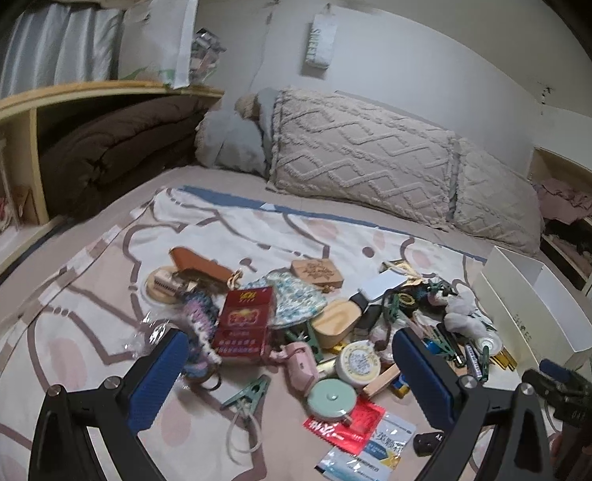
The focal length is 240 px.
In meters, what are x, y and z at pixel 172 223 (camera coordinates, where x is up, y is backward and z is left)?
(0.035, -0.409, 0.228)

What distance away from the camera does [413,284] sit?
360mm

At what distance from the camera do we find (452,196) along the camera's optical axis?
0.812 meters

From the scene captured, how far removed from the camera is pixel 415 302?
0.333m

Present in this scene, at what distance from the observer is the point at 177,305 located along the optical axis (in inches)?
10.39

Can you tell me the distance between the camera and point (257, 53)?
3.100ft

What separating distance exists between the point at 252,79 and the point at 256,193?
761 mm

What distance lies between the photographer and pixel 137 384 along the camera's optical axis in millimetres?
59

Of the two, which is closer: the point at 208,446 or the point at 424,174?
the point at 208,446

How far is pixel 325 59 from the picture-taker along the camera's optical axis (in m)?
0.871

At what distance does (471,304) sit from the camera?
0.275 metres

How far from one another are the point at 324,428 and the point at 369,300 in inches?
8.30

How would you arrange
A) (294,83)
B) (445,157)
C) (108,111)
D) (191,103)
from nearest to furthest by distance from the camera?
1. (108,111)
2. (191,103)
3. (445,157)
4. (294,83)

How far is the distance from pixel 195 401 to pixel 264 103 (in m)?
0.855

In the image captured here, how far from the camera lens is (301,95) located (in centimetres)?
69.2

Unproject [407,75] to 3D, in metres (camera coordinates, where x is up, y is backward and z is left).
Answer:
(0.856, -0.929, -0.569)

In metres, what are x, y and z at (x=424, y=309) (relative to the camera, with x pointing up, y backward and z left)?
(-0.111, -0.352, -0.215)

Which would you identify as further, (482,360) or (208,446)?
(482,360)

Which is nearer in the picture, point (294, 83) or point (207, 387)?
point (207, 387)

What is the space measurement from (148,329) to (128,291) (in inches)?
3.79

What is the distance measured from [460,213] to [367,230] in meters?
0.566

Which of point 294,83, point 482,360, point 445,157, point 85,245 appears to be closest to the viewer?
point 482,360

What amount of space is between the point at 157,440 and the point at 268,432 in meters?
0.100
